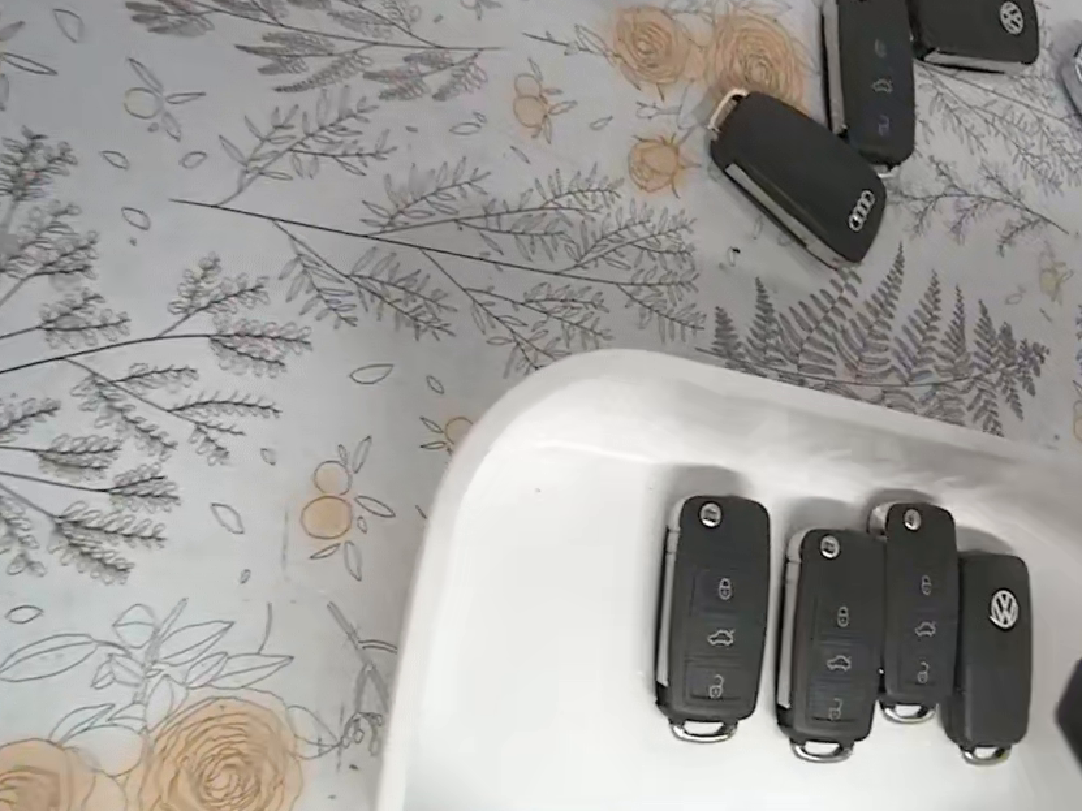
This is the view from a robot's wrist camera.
> How wide should I open the fingers to get around the Audi fob located at <802, 176>, in cm?
3.4 cm
> how big is the Audi fob located at <802, 176> lengthwise
I need it in cm.
6.9 cm
> Estimate the camera's range to the Audi fob located at <802, 176>. I need it in cm.
30.1 cm
